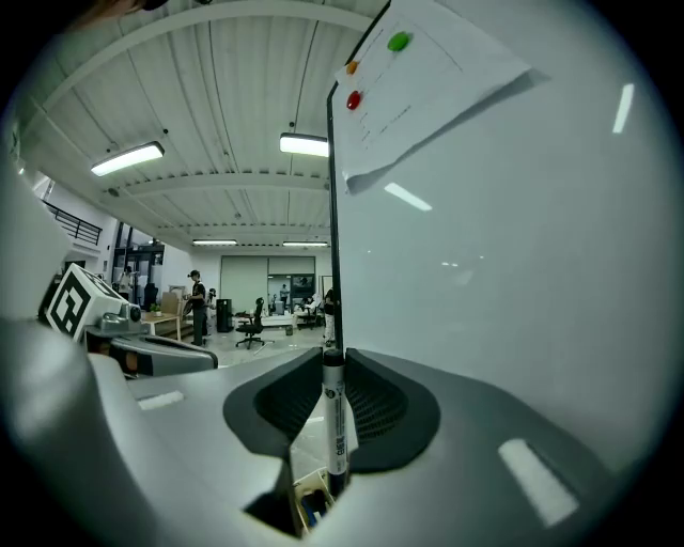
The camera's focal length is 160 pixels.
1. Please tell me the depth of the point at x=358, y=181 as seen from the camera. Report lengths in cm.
~16.6 centimetres
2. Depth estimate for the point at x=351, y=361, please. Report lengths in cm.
~9.5 centimetres
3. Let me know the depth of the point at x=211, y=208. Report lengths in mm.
~2489 millimetres
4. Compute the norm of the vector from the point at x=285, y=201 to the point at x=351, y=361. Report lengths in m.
~3.063 metres
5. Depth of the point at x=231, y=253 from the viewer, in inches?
~150.5 inches
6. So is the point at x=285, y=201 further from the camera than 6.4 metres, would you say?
no
